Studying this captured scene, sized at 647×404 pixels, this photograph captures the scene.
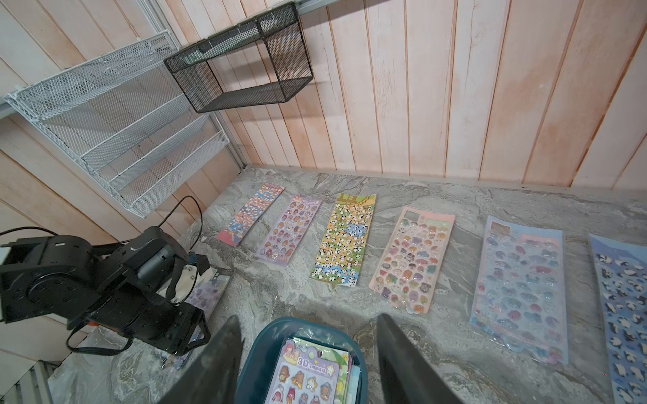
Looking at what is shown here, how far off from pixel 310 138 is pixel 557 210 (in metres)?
0.545

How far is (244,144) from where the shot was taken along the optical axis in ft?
2.826

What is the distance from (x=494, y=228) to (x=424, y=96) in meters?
0.268

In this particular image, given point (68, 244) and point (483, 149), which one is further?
point (483, 149)

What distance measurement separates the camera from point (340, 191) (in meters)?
0.612

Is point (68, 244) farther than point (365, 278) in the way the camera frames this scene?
No

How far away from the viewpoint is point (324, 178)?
2.202 feet

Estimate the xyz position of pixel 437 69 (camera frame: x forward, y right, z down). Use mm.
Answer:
(421, 237, -227)

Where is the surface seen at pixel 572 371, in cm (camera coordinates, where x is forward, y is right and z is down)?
(26.0, 30.1, 18.4)

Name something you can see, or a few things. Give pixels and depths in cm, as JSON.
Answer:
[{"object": "box", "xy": [280, 328], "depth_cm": 35.1}]

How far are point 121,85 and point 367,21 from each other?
592 millimetres

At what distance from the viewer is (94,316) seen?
0.272m

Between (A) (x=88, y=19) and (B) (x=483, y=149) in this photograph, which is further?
(A) (x=88, y=19)

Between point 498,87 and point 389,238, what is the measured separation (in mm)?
311

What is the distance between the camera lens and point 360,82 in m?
0.512

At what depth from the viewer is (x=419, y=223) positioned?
0.456 metres

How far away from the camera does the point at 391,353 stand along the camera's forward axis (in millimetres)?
80

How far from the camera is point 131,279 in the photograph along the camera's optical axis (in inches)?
11.24
